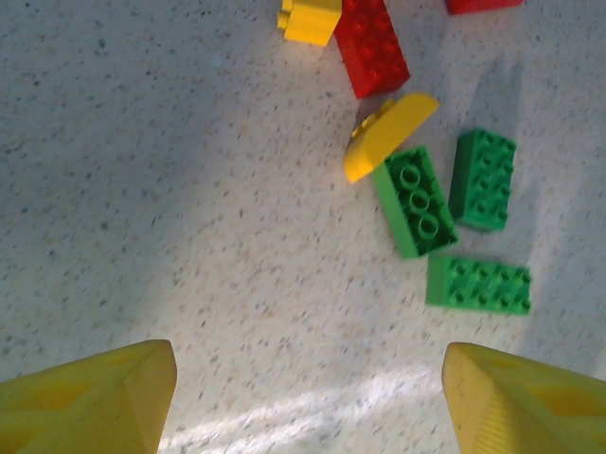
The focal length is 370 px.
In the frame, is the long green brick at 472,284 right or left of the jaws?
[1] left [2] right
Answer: [2]
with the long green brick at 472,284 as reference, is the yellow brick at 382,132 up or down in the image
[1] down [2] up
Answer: [2]
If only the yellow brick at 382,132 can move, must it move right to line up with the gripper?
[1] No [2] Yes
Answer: [1]
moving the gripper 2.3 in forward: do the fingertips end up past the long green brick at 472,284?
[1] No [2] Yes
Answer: [1]
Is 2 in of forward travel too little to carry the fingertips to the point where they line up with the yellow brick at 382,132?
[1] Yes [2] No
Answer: [1]
